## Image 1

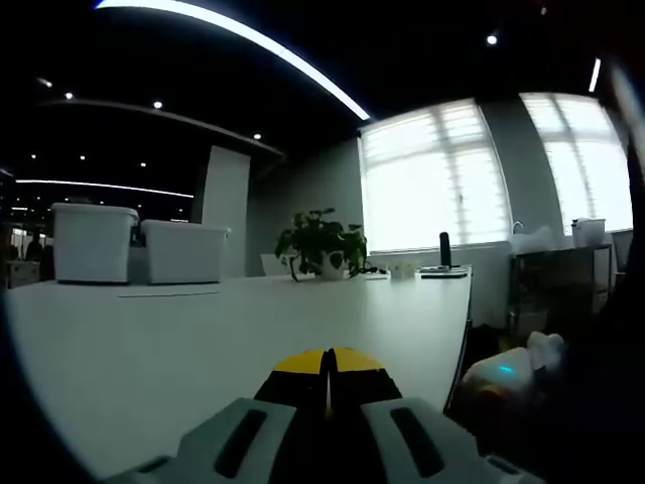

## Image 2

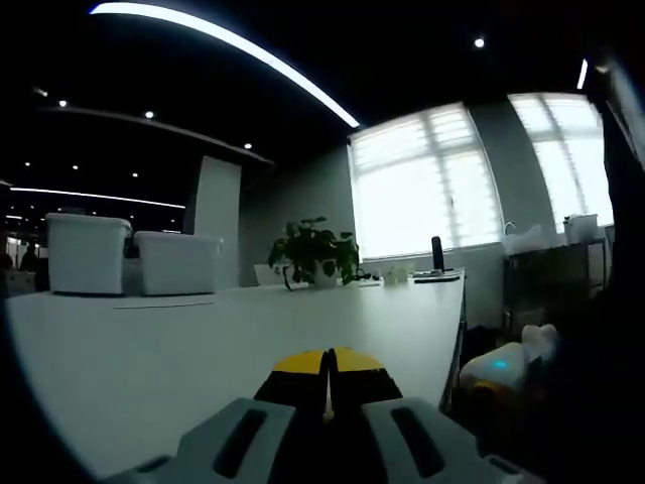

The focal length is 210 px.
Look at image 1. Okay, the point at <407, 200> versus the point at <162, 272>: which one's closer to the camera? The point at <162, 272>
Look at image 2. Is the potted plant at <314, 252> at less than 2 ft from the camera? No
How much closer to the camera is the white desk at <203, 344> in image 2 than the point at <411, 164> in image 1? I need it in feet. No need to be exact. 6 ft
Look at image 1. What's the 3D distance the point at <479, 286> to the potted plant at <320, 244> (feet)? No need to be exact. Roughly 5 ft
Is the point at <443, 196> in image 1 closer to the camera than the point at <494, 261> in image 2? No
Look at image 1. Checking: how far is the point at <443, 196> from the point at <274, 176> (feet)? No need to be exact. Roughly 9 ft
